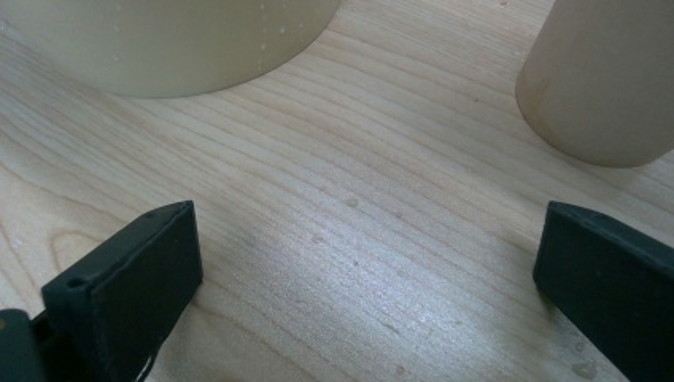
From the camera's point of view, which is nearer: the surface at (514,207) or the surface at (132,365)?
Should be the surface at (132,365).

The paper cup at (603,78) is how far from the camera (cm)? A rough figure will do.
About 9 centimeters from the camera.

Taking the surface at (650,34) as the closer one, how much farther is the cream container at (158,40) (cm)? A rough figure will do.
Just about 3 centimeters.

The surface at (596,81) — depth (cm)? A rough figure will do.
Roughly 9 centimeters.

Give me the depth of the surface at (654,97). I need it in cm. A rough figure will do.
I'd say 9 centimeters.

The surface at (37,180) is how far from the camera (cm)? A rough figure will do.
The depth is 11 centimeters.

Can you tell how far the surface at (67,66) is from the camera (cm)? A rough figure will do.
I'd say 12 centimeters.

